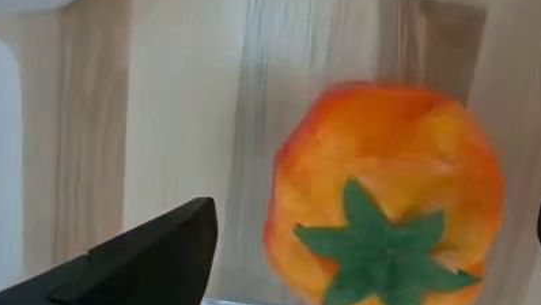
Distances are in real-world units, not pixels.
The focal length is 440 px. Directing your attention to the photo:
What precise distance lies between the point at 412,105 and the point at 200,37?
89 mm

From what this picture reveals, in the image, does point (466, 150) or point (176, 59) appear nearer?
point (466, 150)

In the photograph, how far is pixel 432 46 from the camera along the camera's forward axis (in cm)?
15.6

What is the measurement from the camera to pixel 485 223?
0.11 m

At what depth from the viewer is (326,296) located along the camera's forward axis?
119 millimetres

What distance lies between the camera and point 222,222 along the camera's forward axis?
0.626 ft

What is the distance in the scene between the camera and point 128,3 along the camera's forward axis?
6.85 inches

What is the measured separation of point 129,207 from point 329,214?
109 mm

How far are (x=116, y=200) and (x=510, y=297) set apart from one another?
17.2 cm

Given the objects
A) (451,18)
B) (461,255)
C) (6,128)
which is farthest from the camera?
(6,128)

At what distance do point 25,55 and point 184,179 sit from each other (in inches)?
3.06

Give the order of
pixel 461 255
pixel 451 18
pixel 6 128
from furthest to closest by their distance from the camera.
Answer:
1. pixel 6 128
2. pixel 451 18
3. pixel 461 255

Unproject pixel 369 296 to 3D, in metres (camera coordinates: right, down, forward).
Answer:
(0.026, 0.038, 0.115)

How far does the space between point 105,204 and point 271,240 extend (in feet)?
0.32

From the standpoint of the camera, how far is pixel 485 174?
4.47 inches

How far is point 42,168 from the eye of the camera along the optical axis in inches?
7.83

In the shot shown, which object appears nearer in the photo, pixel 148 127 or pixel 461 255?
pixel 461 255

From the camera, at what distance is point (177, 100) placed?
0.592 feet

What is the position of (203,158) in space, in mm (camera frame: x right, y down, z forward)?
(-26, 2, 185)

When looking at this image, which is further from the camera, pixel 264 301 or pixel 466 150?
pixel 264 301

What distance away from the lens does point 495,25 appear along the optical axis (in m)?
0.15

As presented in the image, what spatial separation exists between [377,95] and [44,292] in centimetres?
9.3

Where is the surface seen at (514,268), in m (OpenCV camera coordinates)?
(0.102, 0.049, 0.172)
